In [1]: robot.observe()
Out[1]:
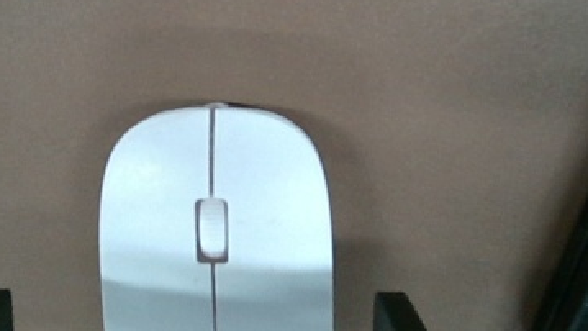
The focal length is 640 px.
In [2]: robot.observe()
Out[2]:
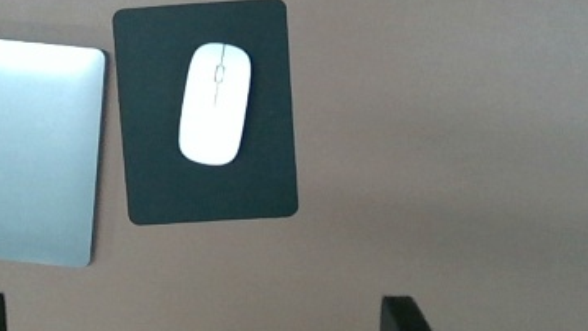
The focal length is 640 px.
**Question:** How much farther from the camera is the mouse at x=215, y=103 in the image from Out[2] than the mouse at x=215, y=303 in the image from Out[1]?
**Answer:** 43.9 centimetres

